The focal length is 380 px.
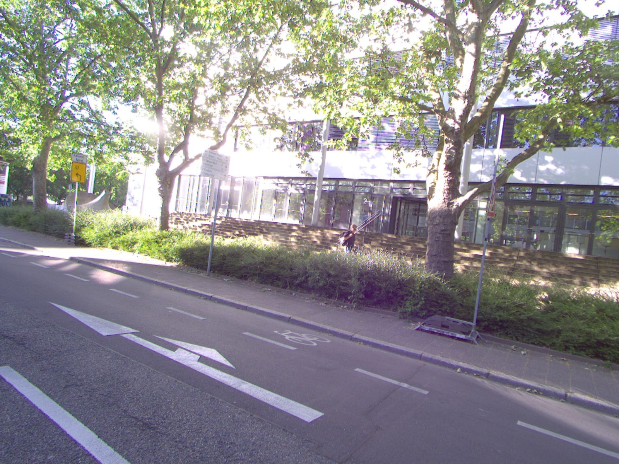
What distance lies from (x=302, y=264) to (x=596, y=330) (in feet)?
21.3

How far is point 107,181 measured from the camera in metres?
56.1

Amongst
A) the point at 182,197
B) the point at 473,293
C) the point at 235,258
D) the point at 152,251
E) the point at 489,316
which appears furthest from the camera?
the point at 182,197

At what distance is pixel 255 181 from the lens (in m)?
35.0

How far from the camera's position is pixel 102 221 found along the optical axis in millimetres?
15737

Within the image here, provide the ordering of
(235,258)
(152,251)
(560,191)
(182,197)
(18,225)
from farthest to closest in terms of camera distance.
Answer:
(182,197) > (560,191) > (18,225) > (152,251) > (235,258)

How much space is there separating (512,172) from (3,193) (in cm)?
3244

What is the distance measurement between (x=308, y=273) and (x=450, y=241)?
3575 mm

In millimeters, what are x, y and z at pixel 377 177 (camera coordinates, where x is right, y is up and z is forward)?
(4099, 3139, 22844)

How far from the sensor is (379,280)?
8.71 metres

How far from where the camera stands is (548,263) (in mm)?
13367

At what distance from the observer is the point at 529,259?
13995 millimetres

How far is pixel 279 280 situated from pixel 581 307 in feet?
22.6

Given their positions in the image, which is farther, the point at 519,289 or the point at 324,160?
the point at 324,160

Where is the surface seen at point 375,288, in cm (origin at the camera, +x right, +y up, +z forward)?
(155, -128, 881)

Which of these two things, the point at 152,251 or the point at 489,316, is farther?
the point at 152,251

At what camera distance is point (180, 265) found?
1254cm

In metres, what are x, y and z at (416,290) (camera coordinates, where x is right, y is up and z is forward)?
(2.30, -1.21, 8.06)

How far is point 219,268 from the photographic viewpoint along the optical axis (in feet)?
38.0

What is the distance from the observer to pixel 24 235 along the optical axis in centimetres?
1737

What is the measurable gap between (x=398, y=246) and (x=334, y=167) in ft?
31.5

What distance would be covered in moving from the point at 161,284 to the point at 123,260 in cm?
388

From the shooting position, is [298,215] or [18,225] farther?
[298,215]
